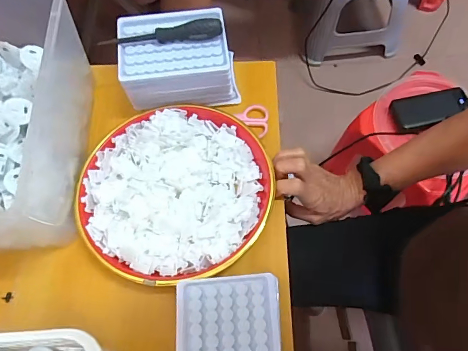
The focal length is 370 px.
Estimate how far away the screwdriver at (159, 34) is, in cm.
44.5
